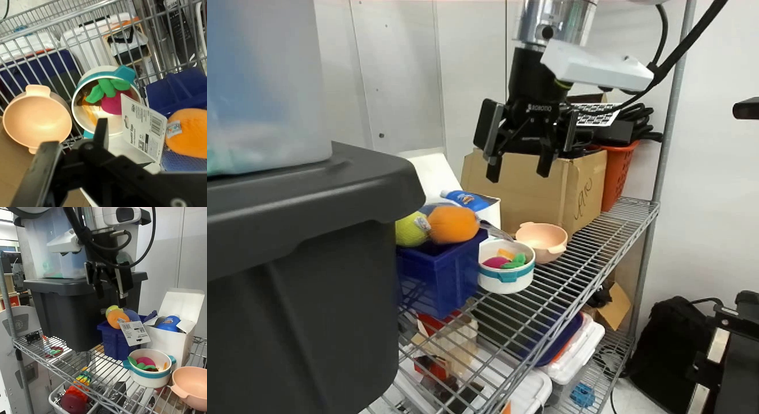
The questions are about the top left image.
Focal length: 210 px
<question>Not the pixel distance, the real one: how far is the point at (x=196, y=187) from the point at (x=28, y=132)?</question>
<answer>Roughly 0.405 metres.</answer>
<question>Is the orange ball located at (x=195, y=133) nearer the camera than the point at (x=45, y=101) is? (yes/no)</question>
<answer>yes</answer>
<question>From where this photo was taken, how far away is the point at (x=180, y=147)?</question>
<answer>Estimated at 0.254 metres.</answer>
<question>From this vantage point, how far off is the point at (x=196, y=187)?</question>
<answer>Close to 0.083 metres.</answer>
<question>Estimate the camera's range to the point at (x=35, y=138).</question>
<answer>Estimated at 0.448 metres.</answer>
